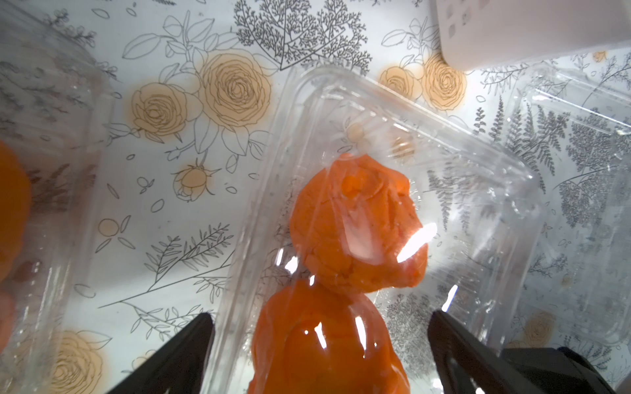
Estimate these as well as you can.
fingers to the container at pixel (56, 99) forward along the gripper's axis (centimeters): 5.4
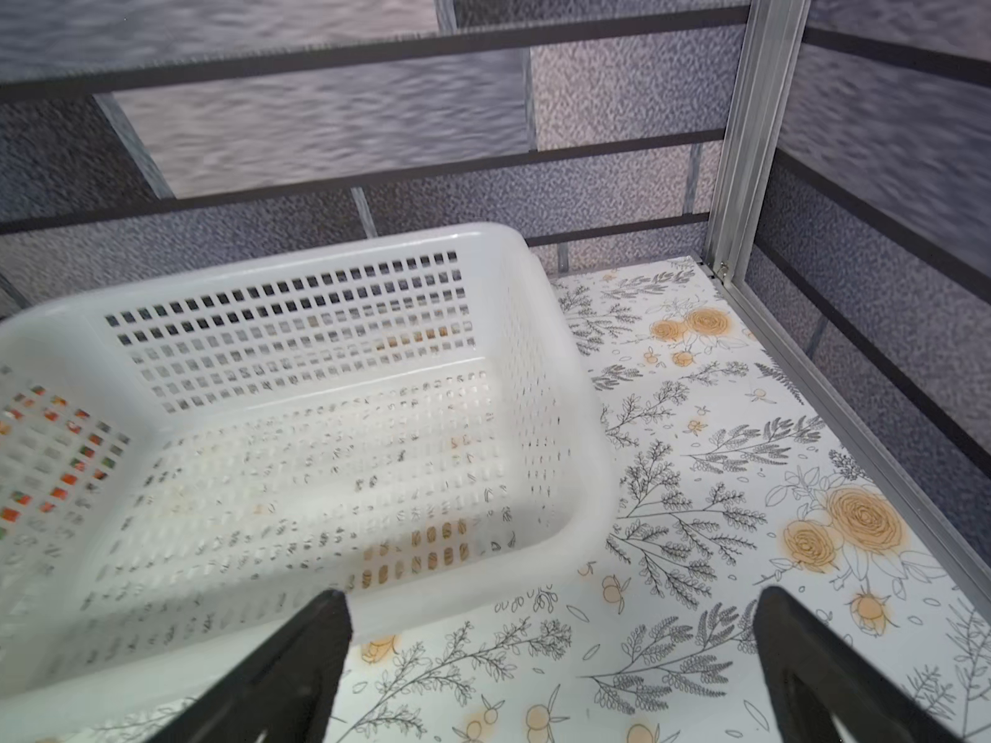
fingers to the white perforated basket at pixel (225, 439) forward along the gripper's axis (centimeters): 20.6
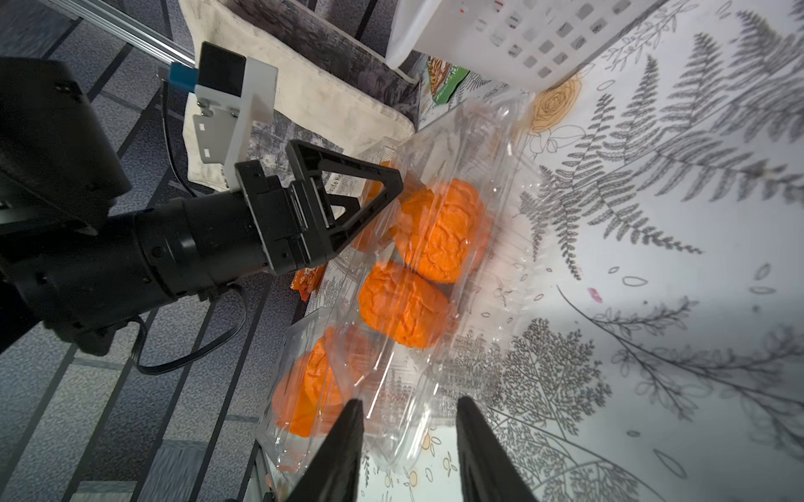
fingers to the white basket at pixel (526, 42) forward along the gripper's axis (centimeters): 13.6
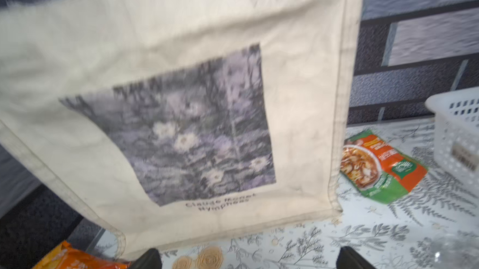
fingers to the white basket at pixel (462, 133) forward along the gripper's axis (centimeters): 16.2
